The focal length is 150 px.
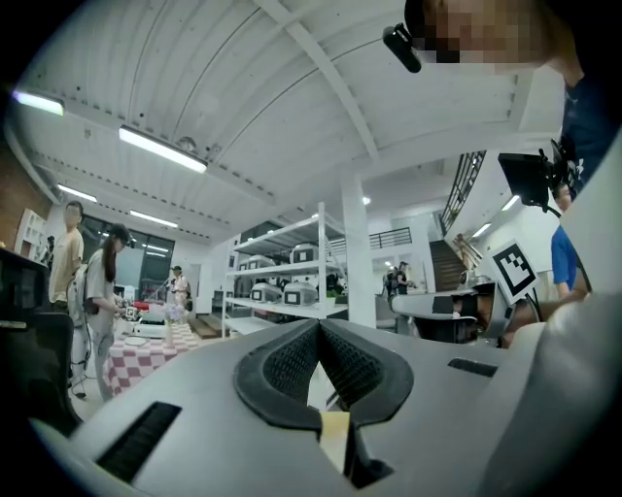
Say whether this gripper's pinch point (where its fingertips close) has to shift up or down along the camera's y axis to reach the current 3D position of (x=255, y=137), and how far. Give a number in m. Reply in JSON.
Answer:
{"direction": "up", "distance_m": 1.409}

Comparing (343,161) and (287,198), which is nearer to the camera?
(343,161)

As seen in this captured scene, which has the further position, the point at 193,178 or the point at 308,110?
the point at 193,178

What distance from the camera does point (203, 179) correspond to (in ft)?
6.708

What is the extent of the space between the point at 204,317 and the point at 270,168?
455.9 centimetres

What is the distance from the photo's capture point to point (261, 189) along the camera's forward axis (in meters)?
2.516

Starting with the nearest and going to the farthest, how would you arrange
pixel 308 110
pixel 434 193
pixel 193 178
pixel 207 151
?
1. pixel 308 110
2. pixel 207 151
3. pixel 193 178
4. pixel 434 193

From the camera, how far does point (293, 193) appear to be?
2546mm

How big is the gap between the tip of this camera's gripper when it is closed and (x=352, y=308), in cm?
151.3

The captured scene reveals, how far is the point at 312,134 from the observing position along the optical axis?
59.85 inches

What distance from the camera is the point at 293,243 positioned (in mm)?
2107

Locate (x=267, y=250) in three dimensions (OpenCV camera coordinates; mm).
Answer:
(-832, 67, 2470)

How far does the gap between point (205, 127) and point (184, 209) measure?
2523 millimetres

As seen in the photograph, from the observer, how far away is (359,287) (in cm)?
147.8

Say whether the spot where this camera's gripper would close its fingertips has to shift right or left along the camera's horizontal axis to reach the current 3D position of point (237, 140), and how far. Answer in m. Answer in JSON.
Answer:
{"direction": "left", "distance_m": 0.995}

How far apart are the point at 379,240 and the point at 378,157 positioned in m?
5.988

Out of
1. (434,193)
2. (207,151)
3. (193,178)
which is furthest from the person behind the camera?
(434,193)

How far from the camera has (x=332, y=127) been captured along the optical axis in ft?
4.697

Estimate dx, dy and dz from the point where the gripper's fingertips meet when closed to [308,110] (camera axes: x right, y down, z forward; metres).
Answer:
(-0.086, -1.500, 1.109)

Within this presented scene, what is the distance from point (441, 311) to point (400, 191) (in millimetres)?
7122

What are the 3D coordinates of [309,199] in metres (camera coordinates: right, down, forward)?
(-0.108, -0.804, 2.409)

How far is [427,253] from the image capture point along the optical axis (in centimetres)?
278.1

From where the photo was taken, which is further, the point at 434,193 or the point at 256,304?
the point at 434,193

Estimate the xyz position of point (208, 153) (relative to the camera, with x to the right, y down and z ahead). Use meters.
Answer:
(-1.505, -1.310, 1.588)

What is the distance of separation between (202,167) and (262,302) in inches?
72.36

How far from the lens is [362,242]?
1576 mm

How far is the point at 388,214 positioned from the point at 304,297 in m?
7.176
